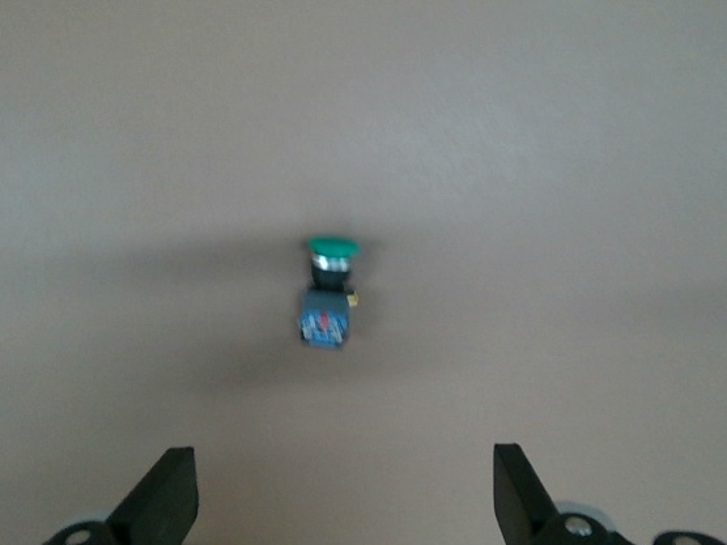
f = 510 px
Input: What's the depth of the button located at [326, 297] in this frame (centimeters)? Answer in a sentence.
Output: Relative to the camera, the button located at [326, 297] sits at a depth of 37.5 cm.
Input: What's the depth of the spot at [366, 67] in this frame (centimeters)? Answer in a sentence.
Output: Relative to the camera, the spot at [366, 67] sits at a depth of 36.8 cm.
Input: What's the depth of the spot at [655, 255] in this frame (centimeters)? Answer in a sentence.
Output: Relative to the camera, the spot at [655, 255] sits at a depth of 38.5 cm.
